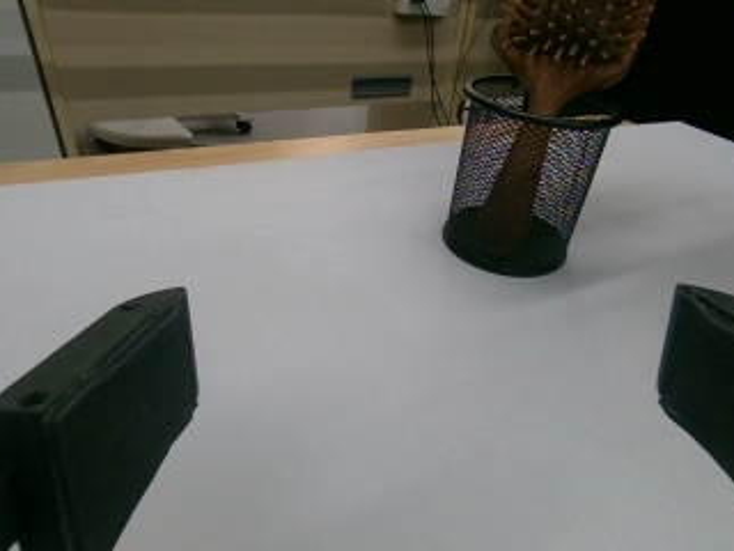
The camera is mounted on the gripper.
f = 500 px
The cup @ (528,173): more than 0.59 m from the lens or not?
no
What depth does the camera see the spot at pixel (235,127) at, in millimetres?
around 2103 mm
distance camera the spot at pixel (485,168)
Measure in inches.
around 11.1 in
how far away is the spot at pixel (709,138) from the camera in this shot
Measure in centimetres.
around 57.7 cm
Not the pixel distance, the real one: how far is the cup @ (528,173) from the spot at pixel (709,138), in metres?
around 0.455 m
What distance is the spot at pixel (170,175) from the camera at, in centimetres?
around 38.1 cm
